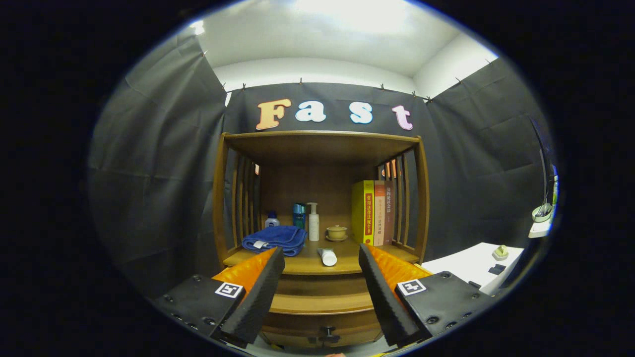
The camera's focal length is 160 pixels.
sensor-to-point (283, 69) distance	157 cm
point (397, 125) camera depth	133 cm
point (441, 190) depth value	118 cm
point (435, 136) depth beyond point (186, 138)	50 cm
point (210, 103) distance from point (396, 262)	172 cm
